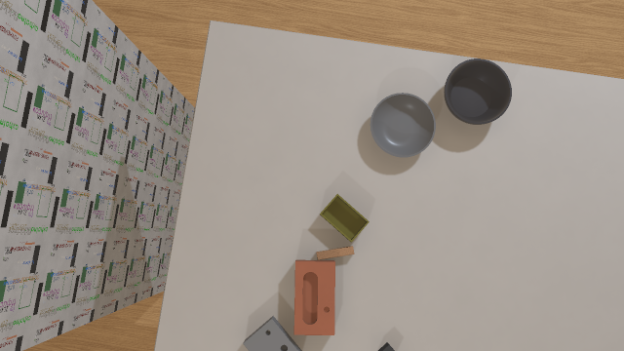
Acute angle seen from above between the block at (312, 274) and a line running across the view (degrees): 89
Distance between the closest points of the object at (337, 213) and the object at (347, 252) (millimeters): 7
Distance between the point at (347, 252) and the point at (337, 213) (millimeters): 70
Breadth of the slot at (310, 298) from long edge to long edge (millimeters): 24
